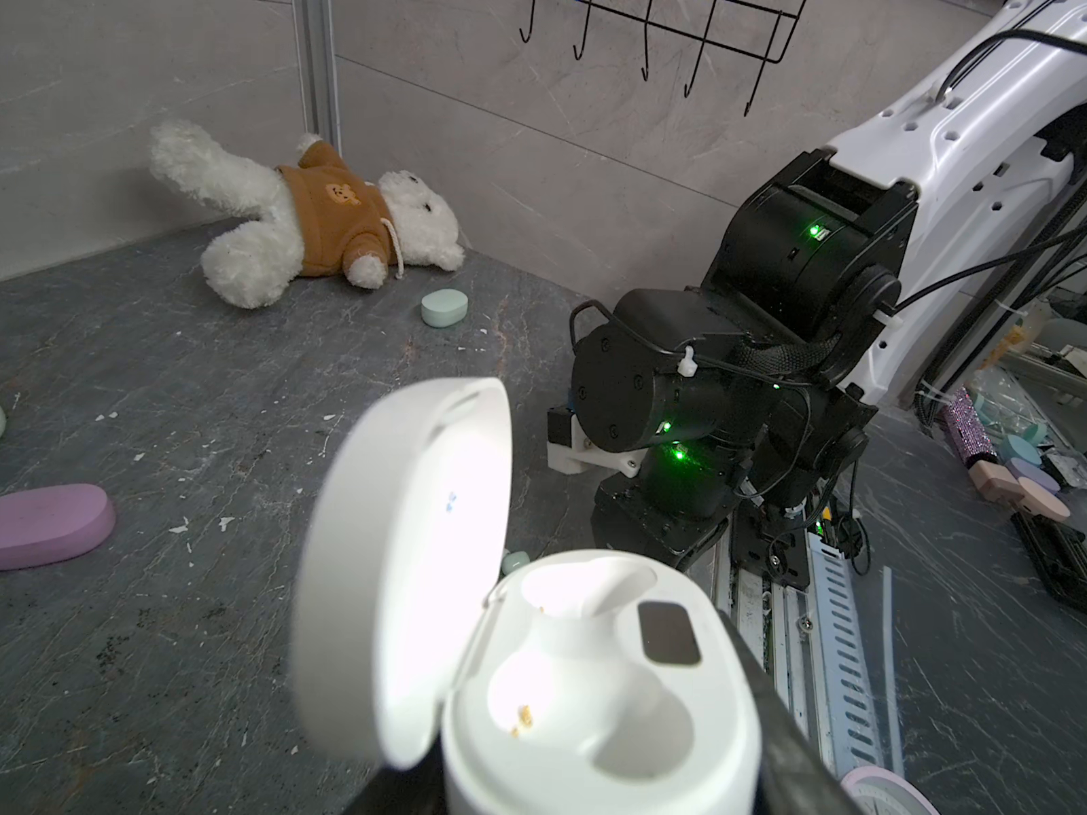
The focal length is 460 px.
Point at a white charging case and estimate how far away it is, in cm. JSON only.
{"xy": [585, 700], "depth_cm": 6.5}
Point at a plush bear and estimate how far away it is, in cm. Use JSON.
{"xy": [331, 225], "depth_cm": 52.9}
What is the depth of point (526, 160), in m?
0.693
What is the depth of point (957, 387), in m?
0.667
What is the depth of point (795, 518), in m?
0.453
